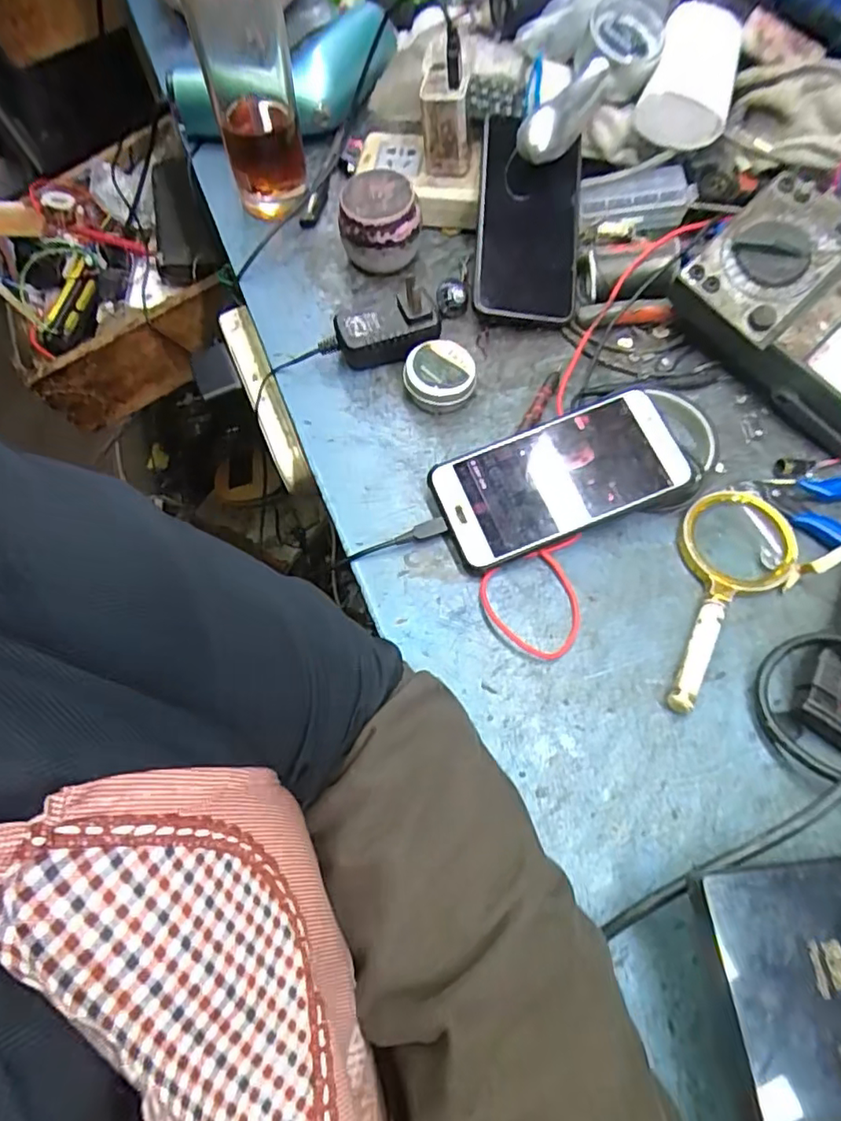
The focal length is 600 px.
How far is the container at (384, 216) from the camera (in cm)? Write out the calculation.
Edge pixels: (379, 169), (379, 275)
Real size across the line of sight ≈ 8.2 cm
Size in pixels = 275 − 169 = 106 px
Distance from the camera = focal length × real size / size in pixels = 600 × 8.2 / 106 = 46.4 cm
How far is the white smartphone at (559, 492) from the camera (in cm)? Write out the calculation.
Edge pixels: (445, 523), (670, 433)
Real size across the line of sight ≈ 15.6 cm
Size in pixels = √((670 − 445)² + (523 − 433)²) = 242 px
Distance from the camera = focal length × real size / size in pixels = 600 × 15.6 / 242 = 38.7 cm
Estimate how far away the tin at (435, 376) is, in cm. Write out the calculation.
Edge pixels: (402, 376), (476, 376)
Real size across the line of sight ≈ 5.3 cm
Size in pixels = 476 − 402 = 74 px
Distance from the camera = focal length × real size / size in pixels = 600 × 5.3 / 74 = 43.0 cm
